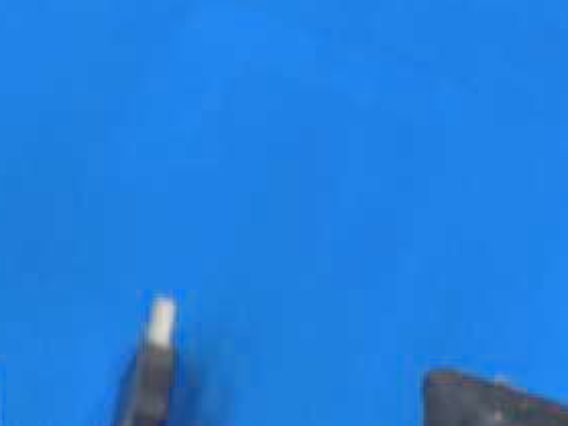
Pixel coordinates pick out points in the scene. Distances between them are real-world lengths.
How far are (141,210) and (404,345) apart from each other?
64mm

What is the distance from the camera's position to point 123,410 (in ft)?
0.801

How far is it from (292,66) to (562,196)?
7.2cm

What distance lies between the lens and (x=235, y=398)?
0.259 m

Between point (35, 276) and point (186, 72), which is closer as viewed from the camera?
point (35, 276)

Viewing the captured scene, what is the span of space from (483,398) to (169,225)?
0.160 metres

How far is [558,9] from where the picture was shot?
35.7cm

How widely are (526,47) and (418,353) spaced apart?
106 mm

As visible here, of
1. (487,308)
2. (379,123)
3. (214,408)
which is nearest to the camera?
(214,408)

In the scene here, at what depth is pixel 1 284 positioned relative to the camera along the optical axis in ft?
0.884

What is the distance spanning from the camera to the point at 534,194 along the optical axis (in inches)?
12.18

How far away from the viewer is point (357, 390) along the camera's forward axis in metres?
0.264

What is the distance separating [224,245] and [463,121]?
0.240 feet

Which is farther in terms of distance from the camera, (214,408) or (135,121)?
(135,121)

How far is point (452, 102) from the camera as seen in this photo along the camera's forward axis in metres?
0.327

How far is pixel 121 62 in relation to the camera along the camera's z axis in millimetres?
321

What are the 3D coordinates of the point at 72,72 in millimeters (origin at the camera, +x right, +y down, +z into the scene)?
(-50, -33, 316)

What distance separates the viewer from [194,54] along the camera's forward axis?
1.070ft

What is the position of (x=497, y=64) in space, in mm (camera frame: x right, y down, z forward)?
(53, -37, 339)

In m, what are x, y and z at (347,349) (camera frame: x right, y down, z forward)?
(0.013, 0.028, 0.271)

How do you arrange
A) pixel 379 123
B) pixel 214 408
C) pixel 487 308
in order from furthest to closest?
1. pixel 379 123
2. pixel 487 308
3. pixel 214 408

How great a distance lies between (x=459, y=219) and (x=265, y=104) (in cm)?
5.4

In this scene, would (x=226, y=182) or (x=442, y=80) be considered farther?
(x=442, y=80)
